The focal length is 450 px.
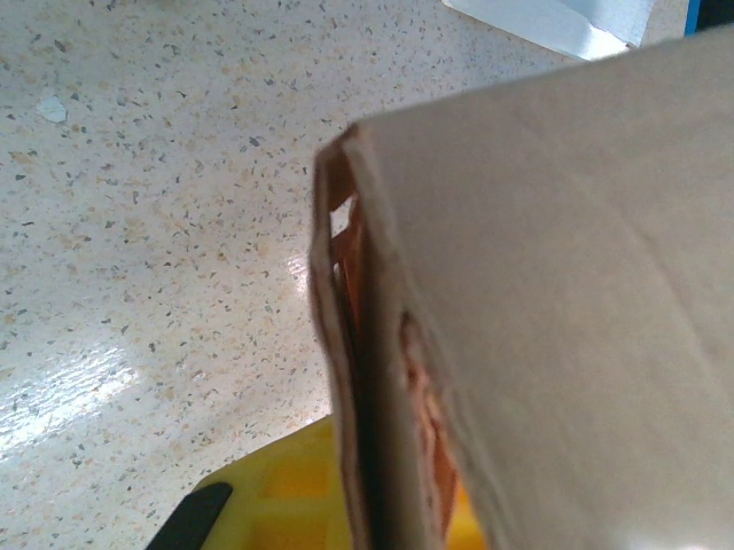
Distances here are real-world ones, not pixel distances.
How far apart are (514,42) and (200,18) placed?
0.222 metres

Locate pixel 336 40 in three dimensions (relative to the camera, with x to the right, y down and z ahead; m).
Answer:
(-0.014, -0.110, 0.209)

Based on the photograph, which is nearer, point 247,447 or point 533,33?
point 247,447

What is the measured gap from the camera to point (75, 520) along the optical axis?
181 mm

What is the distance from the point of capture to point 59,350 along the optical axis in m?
0.162

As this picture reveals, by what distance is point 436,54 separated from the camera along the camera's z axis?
25.5 cm

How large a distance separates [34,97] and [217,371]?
0.128 meters

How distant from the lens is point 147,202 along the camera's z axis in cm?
17.0

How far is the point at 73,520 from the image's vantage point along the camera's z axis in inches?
7.12

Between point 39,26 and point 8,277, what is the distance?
0.080m

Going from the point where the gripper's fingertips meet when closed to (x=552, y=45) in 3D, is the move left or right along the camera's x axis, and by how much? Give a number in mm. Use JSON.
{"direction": "right", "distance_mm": 138}

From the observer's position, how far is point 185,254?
0.185m

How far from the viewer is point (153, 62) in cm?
16.0

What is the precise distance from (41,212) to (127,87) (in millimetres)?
52

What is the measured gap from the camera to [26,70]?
0.451 ft

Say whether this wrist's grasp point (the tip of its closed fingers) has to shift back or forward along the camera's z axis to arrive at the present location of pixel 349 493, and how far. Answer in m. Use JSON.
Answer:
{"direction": "back", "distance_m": 0.033}

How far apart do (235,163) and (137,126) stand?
4.1 cm

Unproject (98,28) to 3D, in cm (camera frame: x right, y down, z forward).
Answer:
(-8.9, -8.2, 14.7)

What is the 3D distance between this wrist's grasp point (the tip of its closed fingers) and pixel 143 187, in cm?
13.2

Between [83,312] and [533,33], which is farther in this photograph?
[533,33]

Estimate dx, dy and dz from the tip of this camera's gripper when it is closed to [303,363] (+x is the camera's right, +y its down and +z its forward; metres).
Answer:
(-0.036, 0.015, 0.151)

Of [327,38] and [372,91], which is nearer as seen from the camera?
[327,38]

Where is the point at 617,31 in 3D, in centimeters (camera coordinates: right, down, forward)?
(22.1, -21.4, 38.9)

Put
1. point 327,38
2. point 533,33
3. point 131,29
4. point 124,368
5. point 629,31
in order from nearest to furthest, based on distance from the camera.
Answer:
point 131,29 < point 124,368 < point 327,38 < point 533,33 < point 629,31

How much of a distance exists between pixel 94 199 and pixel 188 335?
0.067 m

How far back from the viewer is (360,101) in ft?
0.744

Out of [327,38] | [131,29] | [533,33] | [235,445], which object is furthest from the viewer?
[533,33]
